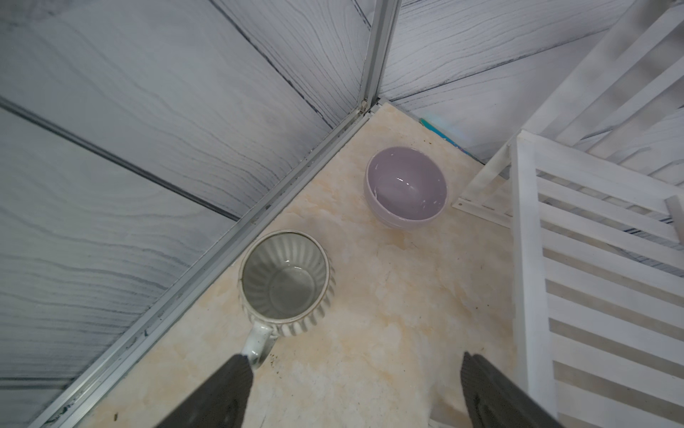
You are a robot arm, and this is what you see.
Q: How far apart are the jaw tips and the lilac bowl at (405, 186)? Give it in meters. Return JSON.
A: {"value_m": 0.303}
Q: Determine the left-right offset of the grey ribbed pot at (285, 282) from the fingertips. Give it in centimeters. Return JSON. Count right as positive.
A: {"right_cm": -7.7}
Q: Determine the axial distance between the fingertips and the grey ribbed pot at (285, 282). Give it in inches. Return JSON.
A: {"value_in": 6.6}
